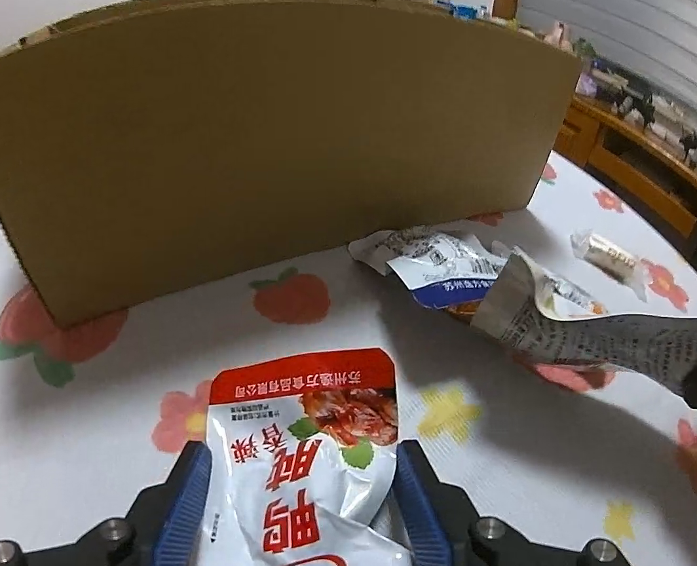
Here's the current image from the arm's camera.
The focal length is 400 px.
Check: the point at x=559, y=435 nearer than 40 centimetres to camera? yes
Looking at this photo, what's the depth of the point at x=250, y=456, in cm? Maybe 10.8 centimetres.
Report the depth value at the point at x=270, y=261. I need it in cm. Somewhere near 19.1 centimetres.
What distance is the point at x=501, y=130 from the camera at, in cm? Looks like 20.3 centimetres.
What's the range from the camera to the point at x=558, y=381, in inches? 6.5 inches or so.
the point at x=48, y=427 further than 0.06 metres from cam yes
